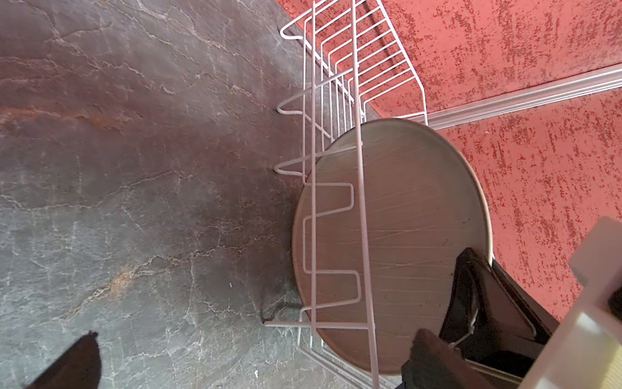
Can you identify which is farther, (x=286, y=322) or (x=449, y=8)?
(x=449, y=8)

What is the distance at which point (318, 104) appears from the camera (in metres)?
0.52

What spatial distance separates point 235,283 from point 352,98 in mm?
446

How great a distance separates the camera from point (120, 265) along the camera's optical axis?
0.21 meters

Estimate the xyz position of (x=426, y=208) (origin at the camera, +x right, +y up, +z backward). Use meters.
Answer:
(0.092, -0.009, -0.303)

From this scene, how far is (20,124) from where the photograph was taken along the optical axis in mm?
162

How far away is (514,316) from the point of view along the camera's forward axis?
0.711 feet

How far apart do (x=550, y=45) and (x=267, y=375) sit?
69.9 cm

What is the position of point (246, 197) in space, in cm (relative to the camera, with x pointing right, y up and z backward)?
(-6.6, -0.2, -33.7)

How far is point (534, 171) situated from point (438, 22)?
0.43 m

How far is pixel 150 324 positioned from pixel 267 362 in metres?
0.14

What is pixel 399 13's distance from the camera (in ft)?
1.76

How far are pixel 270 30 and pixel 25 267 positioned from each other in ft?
1.21

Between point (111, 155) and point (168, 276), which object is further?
point (168, 276)

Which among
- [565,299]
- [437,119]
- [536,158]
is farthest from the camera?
[437,119]

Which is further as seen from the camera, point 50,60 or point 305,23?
point 305,23

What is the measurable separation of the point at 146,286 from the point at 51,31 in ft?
0.55

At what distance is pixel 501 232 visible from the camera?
2.739 feet

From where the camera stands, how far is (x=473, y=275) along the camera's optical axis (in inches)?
9.72

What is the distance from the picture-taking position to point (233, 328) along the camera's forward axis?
0.982 ft

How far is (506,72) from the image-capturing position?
74.5cm

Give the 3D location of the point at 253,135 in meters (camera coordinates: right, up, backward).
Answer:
(-0.064, 0.061, -0.361)

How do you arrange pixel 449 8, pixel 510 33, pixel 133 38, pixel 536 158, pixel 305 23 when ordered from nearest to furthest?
pixel 133 38, pixel 305 23, pixel 449 8, pixel 510 33, pixel 536 158
